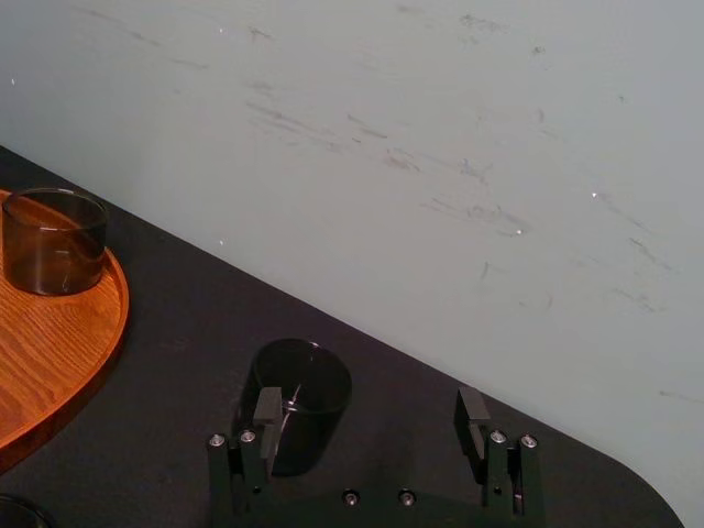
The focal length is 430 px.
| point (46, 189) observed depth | 33.3cm. |
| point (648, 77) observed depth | 31.6cm. |
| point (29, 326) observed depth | 29.6cm. |
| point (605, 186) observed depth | 34.9cm. |
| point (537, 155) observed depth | 35.6cm. |
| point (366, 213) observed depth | 41.6cm. |
